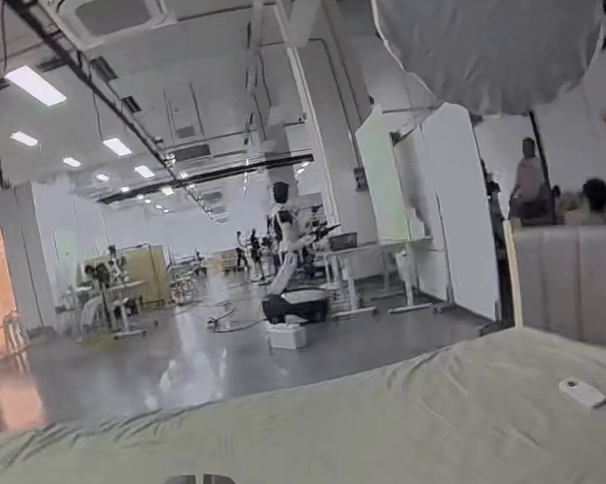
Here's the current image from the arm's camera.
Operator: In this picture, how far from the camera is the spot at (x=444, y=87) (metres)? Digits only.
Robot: 1.49
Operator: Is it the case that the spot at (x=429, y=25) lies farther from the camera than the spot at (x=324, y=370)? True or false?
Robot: False.
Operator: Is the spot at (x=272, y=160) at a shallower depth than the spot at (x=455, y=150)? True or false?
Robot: False.
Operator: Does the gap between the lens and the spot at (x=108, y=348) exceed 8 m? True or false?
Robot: False.
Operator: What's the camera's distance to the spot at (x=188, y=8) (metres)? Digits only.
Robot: 5.99
